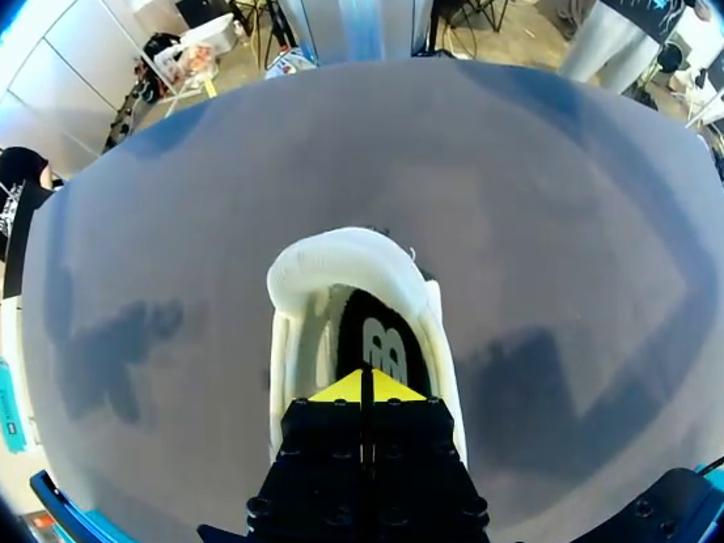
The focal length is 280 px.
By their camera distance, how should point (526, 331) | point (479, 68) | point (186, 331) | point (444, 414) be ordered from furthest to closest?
point (479, 68) > point (186, 331) > point (526, 331) > point (444, 414)

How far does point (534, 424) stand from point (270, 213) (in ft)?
0.872

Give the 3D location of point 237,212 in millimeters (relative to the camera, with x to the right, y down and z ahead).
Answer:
(-104, -48, 211)

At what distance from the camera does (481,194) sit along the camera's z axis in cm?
19.4

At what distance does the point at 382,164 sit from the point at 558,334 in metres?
0.192

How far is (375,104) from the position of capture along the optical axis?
218 mm

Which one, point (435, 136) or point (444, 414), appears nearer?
point (444, 414)

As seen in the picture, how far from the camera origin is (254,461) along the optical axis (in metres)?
0.172

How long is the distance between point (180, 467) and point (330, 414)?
0.243 metres

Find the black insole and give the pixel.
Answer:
[379,336]

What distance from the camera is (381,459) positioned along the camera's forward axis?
0.063 meters

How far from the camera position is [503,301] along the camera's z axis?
17.8cm

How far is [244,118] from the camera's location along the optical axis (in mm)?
231

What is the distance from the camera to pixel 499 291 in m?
0.180

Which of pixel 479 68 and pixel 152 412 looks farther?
pixel 479 68

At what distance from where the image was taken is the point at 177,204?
22.1 cm

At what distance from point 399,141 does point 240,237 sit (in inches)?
5.95

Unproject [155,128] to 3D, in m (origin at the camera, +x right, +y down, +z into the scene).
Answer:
(-0.274, -0.185, 0.252)
